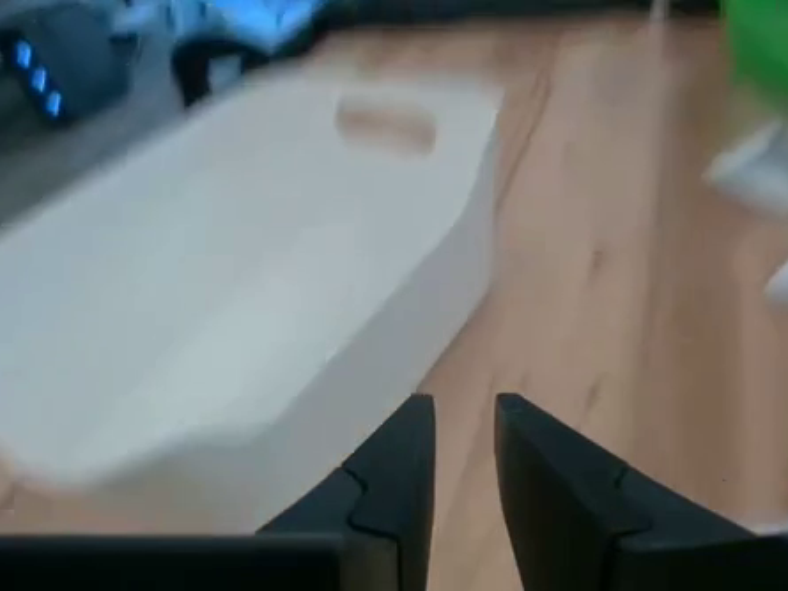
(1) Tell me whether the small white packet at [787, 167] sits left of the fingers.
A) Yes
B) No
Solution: B)
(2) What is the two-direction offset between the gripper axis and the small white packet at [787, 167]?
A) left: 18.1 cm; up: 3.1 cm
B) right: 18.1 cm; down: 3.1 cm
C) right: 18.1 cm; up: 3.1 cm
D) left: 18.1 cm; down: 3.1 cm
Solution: C)
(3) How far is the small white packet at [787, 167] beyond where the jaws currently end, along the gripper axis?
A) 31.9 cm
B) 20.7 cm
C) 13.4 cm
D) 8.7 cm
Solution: B)
